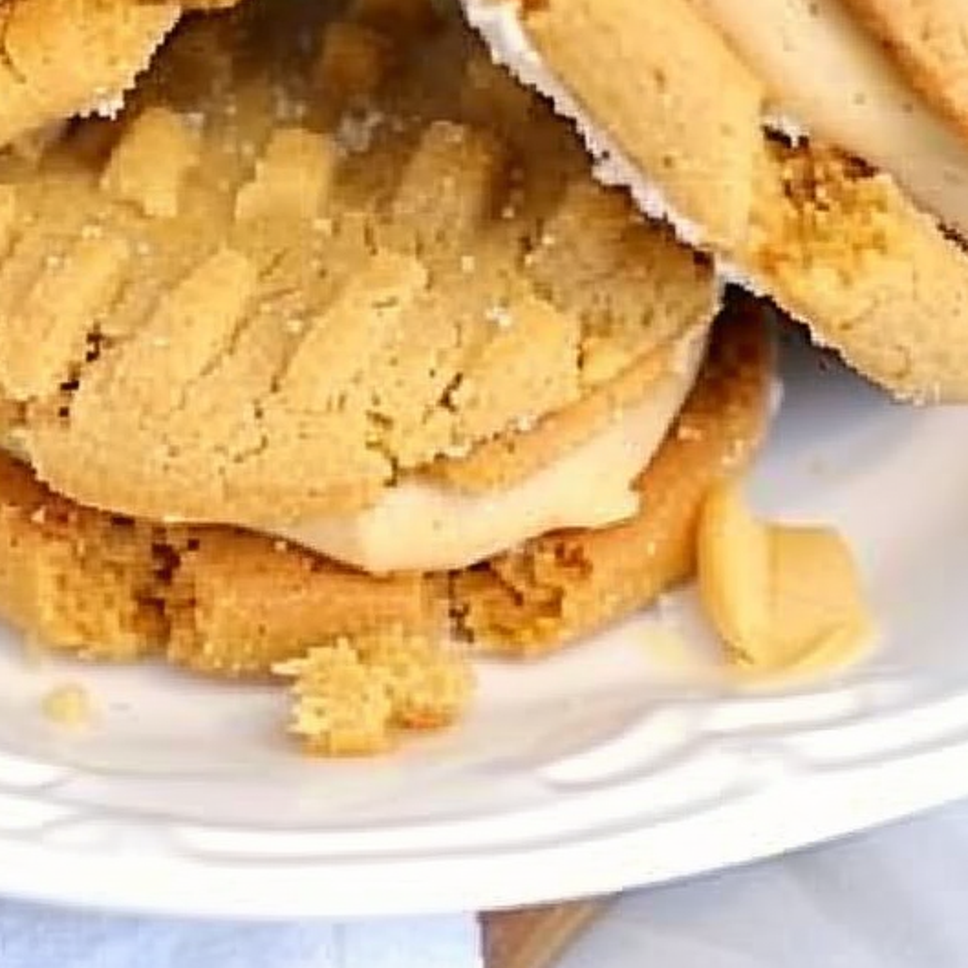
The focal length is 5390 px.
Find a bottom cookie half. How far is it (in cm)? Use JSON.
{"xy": [297, 590], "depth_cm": 31.4}
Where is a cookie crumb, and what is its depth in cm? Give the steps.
Position in the image: (374, 690)
Opposite edges: (290, 705), (469, 674)
Size in the image = sqrt((469 - 290)**2 + (705 - 674)**2) = 182 px
Actual size ~ 1.0 cm
Distance = focal length * actual size / size in the image = 5390 * 1.0 / 182 = 29.6 cm
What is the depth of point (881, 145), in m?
0.304
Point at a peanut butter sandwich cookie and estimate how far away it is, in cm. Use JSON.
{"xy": [290, 361], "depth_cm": 31.0}
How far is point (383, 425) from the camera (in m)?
0.308
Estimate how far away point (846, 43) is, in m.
0.302
